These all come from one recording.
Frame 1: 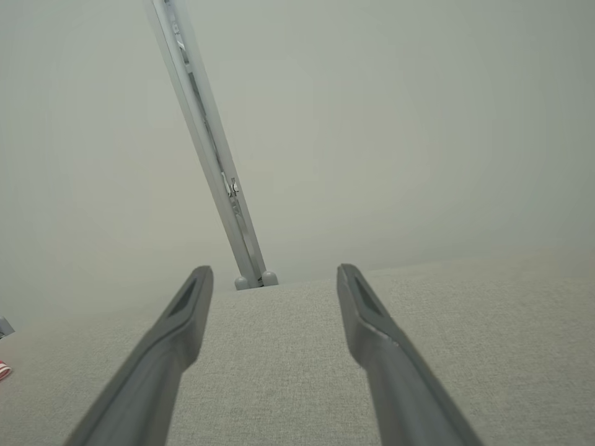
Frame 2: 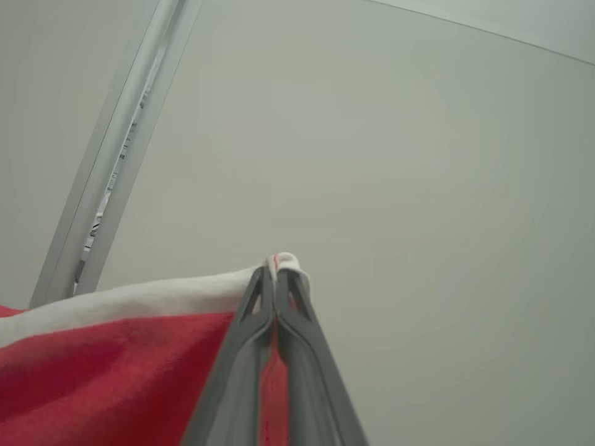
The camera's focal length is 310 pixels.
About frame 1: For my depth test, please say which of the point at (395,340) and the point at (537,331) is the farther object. the point at (537,331)
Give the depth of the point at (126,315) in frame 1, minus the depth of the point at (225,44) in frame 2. 4.0 in
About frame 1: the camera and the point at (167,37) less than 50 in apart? yes
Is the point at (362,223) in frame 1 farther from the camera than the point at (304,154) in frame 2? yes
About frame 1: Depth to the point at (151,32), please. around 24.9 in
